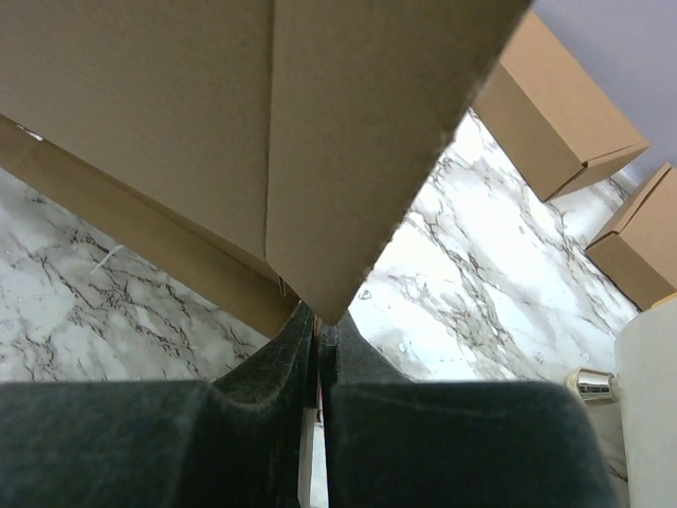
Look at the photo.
1. To keep away from the box at (563,132), should the gripper head left or head right?
A: right
B: left
B
2. To reach the cardboard at (271,132), does the box at (563,132) need to go left or right, judging by the image?
A: left
B: right
A
3. Would a 11 centimeters forward shift leave the gripper's fingertips beyond the box at (563,132)?
A: Yes
B: No
B
4. The box at (563,132) doesn't move, so does the cardboard at (271,132) have to travel farther from the camera or closer to the camera to get to it?
A: closer
B: farther
B
